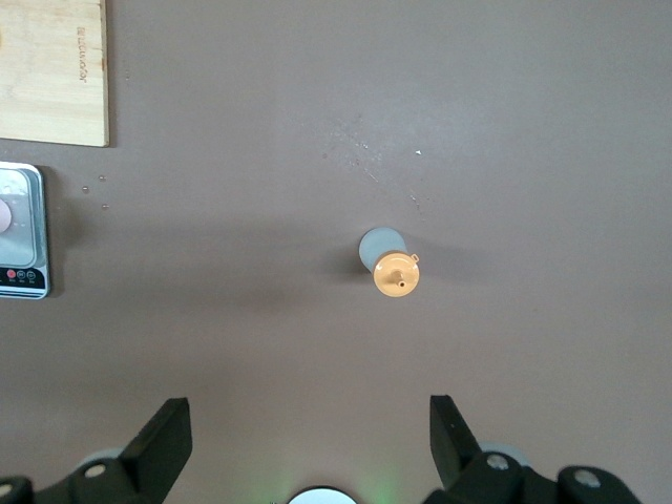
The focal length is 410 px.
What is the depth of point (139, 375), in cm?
66.9
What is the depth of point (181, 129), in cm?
59.3
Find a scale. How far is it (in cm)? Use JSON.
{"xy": [24, 257], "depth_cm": 59.4}
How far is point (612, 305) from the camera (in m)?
0.649
